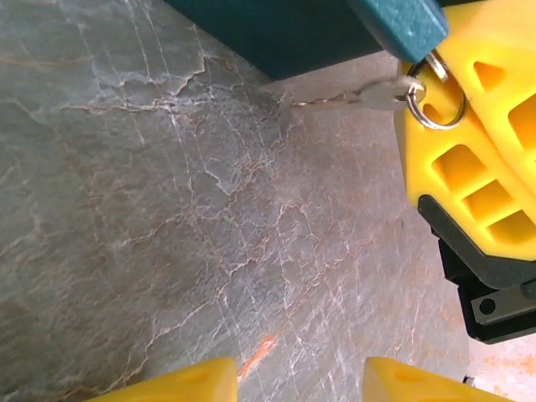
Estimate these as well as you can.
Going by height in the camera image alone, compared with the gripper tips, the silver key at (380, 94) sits higher.
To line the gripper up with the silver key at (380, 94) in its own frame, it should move 2 centimetres right and 6 centimetres up.
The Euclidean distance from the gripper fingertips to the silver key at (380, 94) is 7 centimetres.
